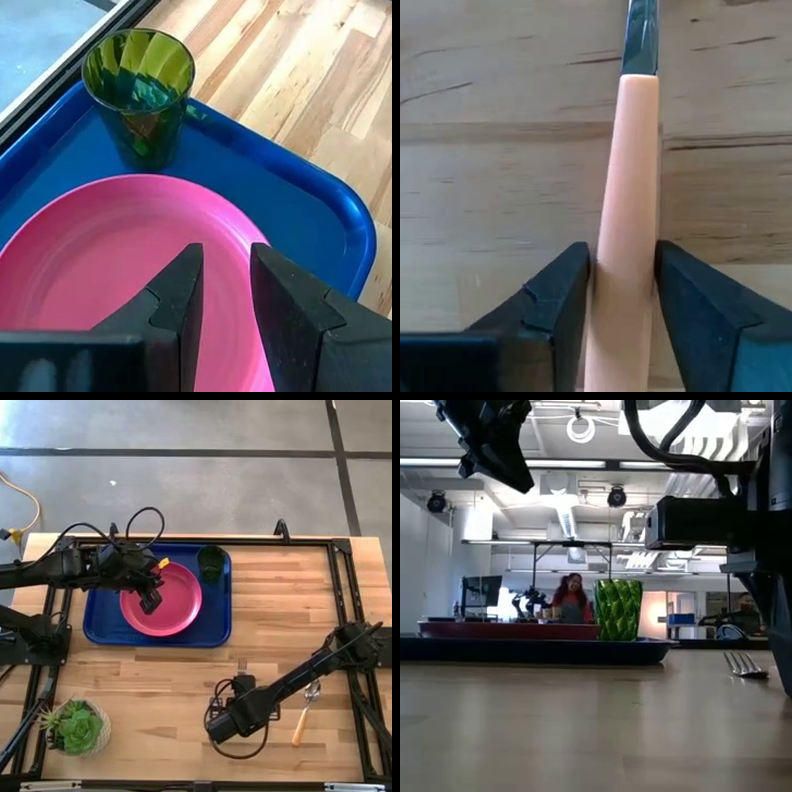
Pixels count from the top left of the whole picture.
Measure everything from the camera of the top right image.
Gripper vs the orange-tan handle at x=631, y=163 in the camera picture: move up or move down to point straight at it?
up

